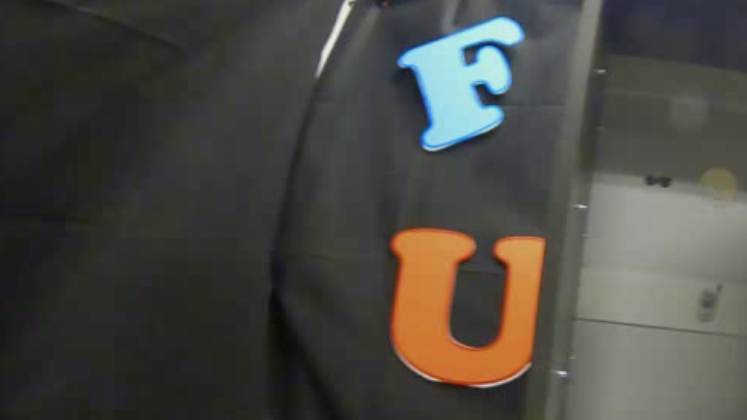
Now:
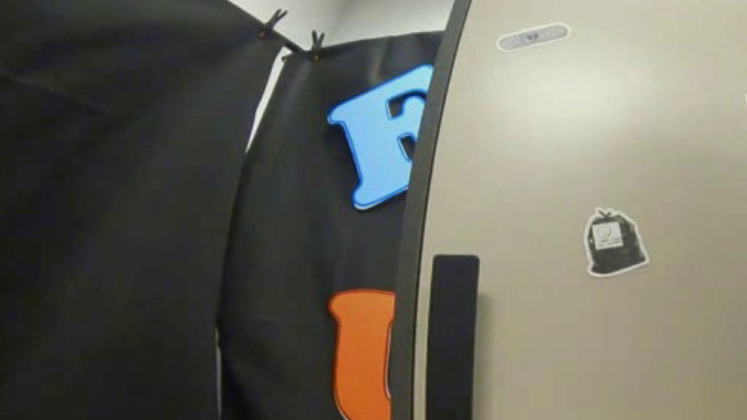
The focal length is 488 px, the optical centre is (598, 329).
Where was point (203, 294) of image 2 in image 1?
[259, 228]
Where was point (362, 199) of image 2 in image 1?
[432, 141]
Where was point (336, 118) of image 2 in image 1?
[407, 62]
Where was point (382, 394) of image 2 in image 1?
[443, 334]
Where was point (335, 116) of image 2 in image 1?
[405, 60]
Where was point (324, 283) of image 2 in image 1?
[388, 221]
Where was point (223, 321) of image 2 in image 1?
[276, 257]
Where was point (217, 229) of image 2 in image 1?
[278, 164]
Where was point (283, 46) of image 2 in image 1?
out of view
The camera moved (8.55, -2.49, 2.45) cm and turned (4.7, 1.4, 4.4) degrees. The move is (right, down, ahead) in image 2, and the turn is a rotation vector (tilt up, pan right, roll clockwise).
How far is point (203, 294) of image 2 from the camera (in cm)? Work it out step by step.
In image 1: (259, 228)
Lens distortion: too large to triangulate
Estimated depth ≈ 66.7 cm
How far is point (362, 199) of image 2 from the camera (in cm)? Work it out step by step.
In image 1: (432, 141)
Lens distortion: too large to triangulate
Estimated depth ≈ 78.7 cm
